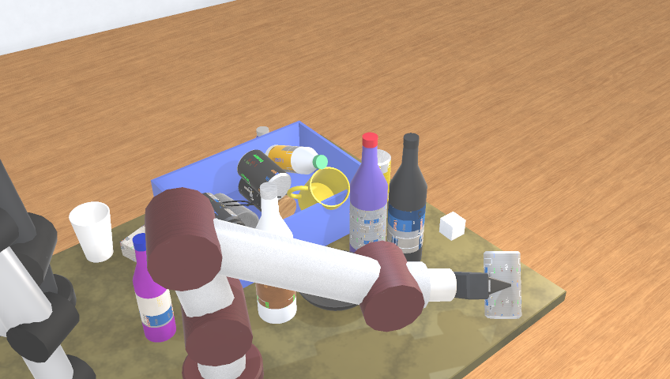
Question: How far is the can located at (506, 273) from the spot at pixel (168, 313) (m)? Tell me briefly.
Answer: 0.62 m

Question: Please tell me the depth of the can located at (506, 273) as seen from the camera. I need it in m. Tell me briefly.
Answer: Roughly 1.34 m.

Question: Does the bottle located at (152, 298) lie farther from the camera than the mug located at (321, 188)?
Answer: Nope.

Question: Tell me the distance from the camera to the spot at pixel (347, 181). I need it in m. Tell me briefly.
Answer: Looks like 1.59 m.

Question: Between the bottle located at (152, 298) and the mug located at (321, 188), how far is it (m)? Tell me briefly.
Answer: Roughly 0.49 m in a straight line.

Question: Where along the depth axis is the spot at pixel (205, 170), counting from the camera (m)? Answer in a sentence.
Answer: That's 1.70 m.

